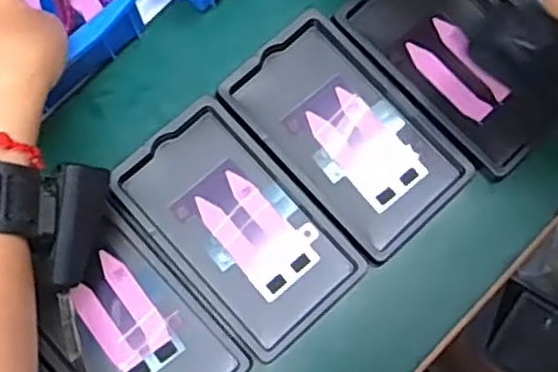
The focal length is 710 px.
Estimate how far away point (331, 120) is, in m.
0.47
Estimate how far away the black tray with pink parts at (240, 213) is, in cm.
47.0
